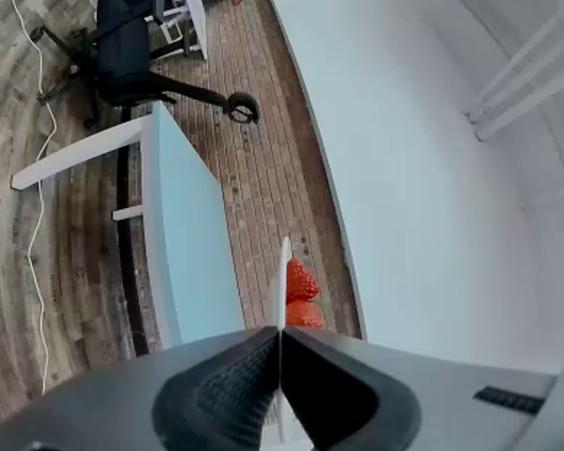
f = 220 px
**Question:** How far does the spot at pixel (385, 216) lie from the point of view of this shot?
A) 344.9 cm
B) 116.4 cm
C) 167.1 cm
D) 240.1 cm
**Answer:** B

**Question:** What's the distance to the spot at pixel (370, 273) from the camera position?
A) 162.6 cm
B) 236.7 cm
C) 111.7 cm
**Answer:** C

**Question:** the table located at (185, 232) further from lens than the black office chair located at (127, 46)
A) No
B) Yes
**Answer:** A

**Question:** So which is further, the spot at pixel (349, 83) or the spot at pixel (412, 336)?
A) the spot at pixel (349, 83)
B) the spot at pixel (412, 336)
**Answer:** A

